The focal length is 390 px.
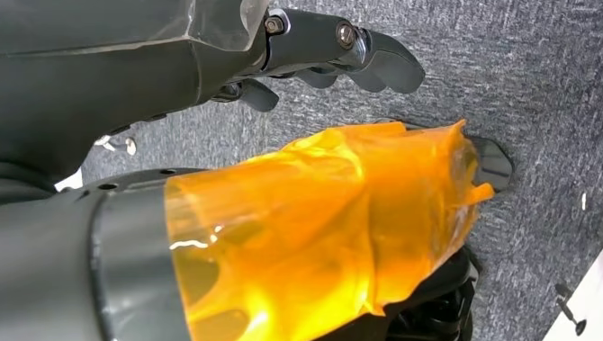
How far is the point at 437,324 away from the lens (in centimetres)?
22.3

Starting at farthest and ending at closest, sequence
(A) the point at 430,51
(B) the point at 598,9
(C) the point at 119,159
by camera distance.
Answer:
(C) the point at 119,159 → (A) the point at 430,51 → (B) the point at 598,9

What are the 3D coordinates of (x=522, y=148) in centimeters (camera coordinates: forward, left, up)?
(55.2, -32.4, 3.3)

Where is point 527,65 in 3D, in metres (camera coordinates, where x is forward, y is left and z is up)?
(0.528, -0.316, 0.147)

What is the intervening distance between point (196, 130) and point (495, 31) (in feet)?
2.243

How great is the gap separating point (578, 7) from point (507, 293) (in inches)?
17.09

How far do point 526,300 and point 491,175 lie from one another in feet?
0.717

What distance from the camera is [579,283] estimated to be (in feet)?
1.804

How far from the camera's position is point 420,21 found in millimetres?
603

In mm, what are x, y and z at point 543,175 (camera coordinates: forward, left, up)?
(543, -351, -8)

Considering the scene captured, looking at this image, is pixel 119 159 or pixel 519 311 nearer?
pixel 519 311

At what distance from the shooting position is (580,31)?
486 millimetres

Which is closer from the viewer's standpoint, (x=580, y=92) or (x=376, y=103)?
(x=580, y=92)

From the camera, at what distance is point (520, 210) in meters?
0.572

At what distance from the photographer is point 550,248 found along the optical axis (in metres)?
0.561

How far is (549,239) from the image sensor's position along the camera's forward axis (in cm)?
55.8

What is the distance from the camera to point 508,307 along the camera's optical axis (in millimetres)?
621

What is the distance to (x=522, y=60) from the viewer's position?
531 millimetres

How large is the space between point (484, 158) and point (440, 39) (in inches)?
7.71

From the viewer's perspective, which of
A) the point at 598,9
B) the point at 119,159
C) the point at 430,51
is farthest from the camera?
the point at 119,159

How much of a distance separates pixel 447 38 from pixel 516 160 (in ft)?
0.694

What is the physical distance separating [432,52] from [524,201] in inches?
10.55
